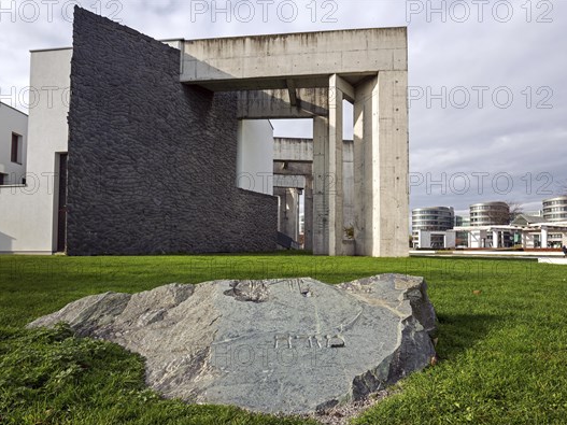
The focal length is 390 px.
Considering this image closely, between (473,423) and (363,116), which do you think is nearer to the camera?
(473,423)

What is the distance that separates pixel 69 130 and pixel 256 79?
901 centimetres

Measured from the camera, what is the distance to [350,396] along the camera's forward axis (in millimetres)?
2905

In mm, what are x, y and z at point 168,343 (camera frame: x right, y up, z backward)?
(-1081, -1236, -3707)

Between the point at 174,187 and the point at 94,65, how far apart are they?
646 cm

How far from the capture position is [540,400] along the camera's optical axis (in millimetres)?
2766

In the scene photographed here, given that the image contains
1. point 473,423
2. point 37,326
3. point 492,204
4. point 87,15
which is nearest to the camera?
point 473,423

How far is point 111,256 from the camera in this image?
52.0ft

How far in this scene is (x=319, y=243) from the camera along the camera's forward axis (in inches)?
863

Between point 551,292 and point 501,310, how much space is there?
2517 mm

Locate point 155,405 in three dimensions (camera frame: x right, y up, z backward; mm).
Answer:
(-907, -1368, -2798)

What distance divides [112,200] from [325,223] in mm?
11206

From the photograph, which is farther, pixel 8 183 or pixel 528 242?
pixel 528 242

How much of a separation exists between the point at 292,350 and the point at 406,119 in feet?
55.8

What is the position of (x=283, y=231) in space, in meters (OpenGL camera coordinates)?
(0.03, -2.24, -45.18)

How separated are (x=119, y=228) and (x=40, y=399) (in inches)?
624

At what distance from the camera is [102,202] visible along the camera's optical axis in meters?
17.1

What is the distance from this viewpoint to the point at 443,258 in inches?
690

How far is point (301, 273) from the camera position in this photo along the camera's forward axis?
913 centimetres

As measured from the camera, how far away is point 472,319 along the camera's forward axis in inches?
195

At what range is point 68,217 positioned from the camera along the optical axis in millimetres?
16118

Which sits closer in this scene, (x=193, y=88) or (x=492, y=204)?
(x=193, y=88)

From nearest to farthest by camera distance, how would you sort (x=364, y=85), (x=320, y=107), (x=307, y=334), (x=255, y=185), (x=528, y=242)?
(x=307, y=334)
(x=364, y=85)
(x=320, y=107)
(x=255, y=185)
(x=528, y=242)
